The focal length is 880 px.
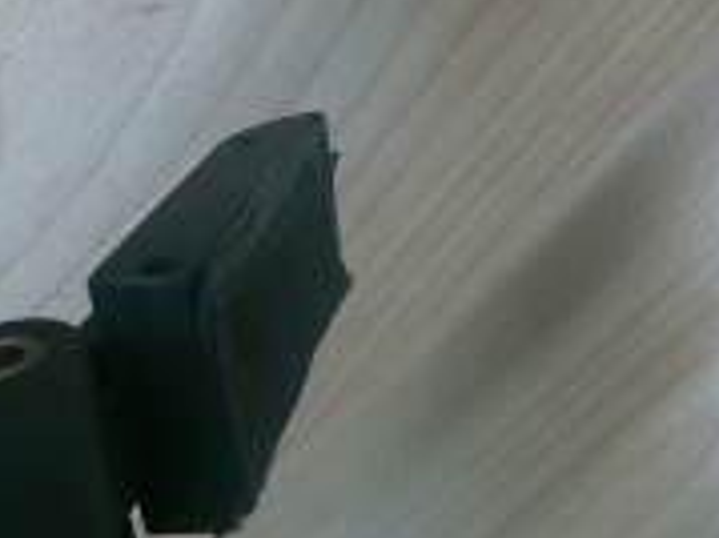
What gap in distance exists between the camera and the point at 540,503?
0.499 feet

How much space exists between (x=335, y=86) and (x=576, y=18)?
4.4 cm

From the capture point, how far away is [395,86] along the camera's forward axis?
155 millimetres

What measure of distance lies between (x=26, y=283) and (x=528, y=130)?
0.299ft

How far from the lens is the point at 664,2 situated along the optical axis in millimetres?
145

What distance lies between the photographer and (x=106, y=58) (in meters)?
0.164

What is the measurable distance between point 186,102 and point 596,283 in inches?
3.10

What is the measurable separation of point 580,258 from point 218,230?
84mm

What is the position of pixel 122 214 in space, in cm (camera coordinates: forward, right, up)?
(16.4, -4.0, 1.0)

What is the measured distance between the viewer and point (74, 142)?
16.6 centimetres

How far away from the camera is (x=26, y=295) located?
0.551 feet

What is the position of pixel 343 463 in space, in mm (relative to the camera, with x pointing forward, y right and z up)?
(158, -2, -33)

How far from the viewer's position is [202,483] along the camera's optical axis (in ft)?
0.273

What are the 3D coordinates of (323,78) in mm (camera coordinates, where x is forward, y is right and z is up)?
(157, -6, 34)

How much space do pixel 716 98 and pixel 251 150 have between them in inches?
3.43

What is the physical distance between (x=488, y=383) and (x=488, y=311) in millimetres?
13

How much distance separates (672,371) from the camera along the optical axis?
0.147 metres

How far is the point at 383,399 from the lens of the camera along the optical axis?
0.514 feet
